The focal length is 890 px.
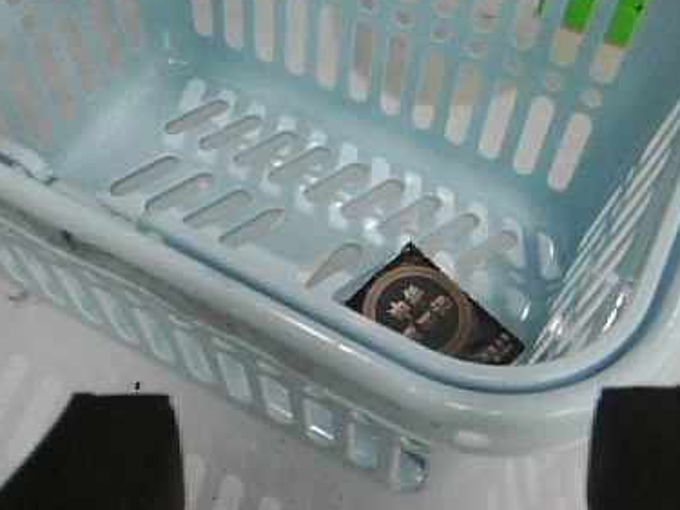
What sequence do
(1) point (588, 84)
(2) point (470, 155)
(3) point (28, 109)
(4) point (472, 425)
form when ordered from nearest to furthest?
(4) point (472, 425), (1) point (588, 84), (3) point (28, 109), (2) point (470, 155)

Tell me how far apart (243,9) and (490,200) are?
0.535ft

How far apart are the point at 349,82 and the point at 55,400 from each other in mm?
212

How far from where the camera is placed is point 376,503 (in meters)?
0.392

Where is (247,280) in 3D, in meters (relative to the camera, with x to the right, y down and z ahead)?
(-0.024, 0.007, 0.233)

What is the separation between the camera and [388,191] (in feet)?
1.539

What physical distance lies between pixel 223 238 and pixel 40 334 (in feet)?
0.316

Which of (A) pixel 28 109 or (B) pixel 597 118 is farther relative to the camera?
(A) pixel 28 109

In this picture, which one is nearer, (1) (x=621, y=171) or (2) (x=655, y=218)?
(2) (x=655, y=218)

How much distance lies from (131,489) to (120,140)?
16.01 inches

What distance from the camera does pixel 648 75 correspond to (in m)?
0.361

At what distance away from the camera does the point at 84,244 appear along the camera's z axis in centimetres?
24.2

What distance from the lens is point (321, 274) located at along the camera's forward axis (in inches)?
17.33

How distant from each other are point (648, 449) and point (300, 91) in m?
0.410

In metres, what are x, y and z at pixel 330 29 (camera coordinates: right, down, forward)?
(-0.005, -0.113, 0.444)

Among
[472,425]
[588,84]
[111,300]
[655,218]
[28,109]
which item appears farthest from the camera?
[28,109]

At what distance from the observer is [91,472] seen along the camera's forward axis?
0.094 metres

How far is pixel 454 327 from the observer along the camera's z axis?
39.8cm

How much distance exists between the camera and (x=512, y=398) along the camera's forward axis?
217mm

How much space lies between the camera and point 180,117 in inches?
19.29

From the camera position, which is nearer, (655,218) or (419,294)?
(655,218)

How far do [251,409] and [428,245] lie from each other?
124 millimetres

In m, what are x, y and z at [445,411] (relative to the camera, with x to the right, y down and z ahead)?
(0.025, 0.037, 0.216)
